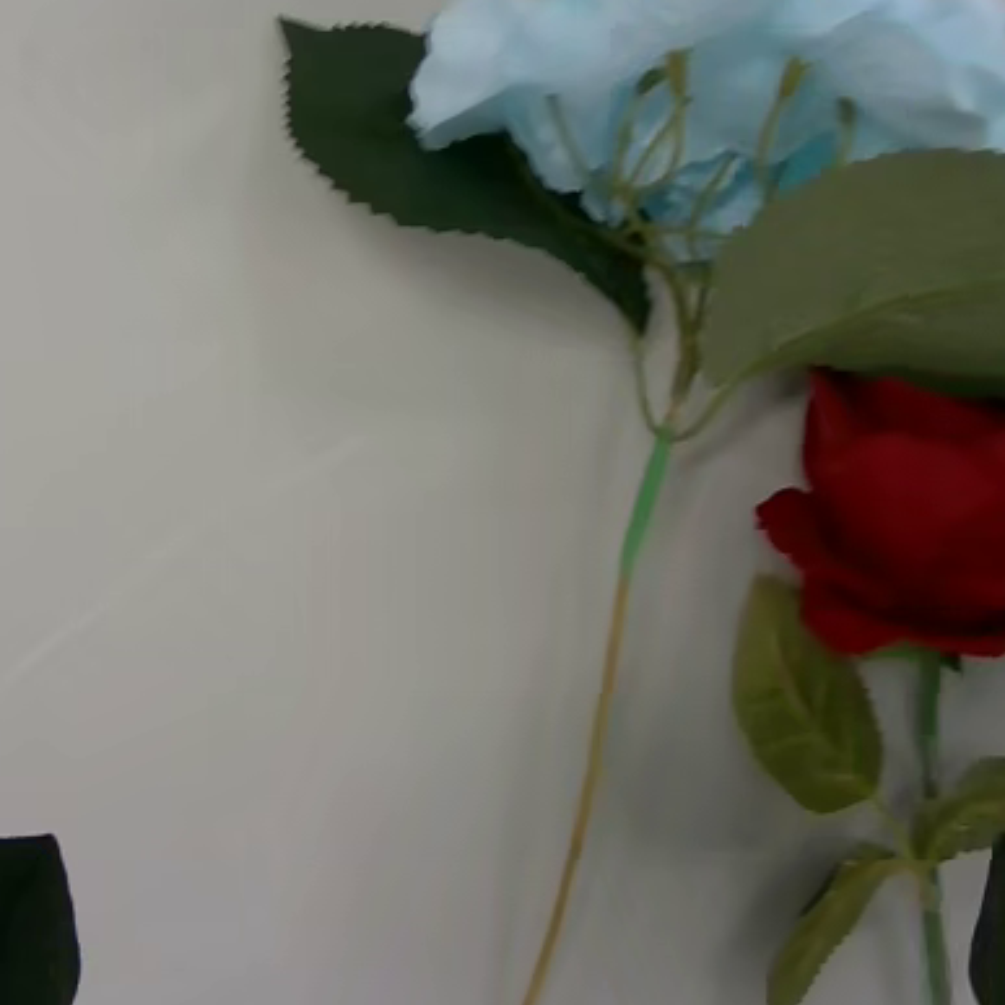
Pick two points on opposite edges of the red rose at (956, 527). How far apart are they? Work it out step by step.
True size ≈ 5.4 cm
Opposite edges: (942, 646), (972, 404)
Size in pixels = √((972 − 942)² + (646 − 404)²) = 244 px
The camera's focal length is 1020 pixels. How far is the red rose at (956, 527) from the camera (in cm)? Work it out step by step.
Depth = focal length × true size ÷ size in pixels = 1020 × 5.4 ÷ 244 = 22.6 cm
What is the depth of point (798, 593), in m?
0.246
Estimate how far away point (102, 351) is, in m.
0.247
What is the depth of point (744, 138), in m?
0.223
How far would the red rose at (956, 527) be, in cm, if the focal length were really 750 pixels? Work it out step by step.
Depth = focal length × true size ÷ size in pixels = 750 × 5.4 ÷ 244 = 16.6 cm
